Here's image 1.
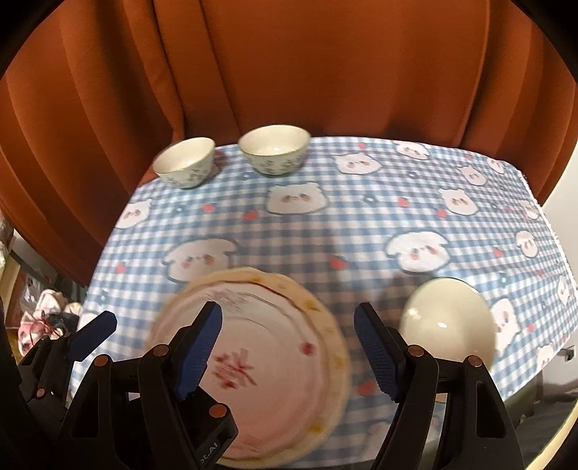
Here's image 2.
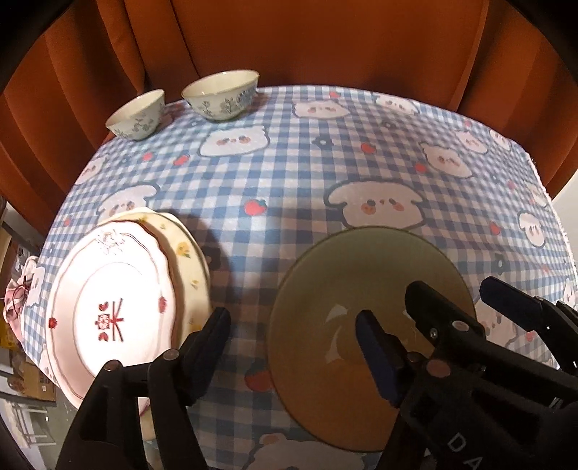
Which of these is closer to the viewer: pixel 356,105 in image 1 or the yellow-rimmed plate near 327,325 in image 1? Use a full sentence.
Of the yellow-rimmed plate near 327,325 in image 1 and pixel 356,105 in image 1, the one nearer the lens is the yellow-rimmed plate near 327,325 in image 1.
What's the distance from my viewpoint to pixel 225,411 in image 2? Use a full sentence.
Pixel 225,411 in image 2 appears at a camera distance of 0.138 meters.
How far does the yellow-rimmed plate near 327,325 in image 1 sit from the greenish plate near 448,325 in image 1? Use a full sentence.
The direct distance between the greenish plate near 448,325 in image 1 and the yellow-rimmed plate near 327,325 in image 1 works out to 0.153 meters.
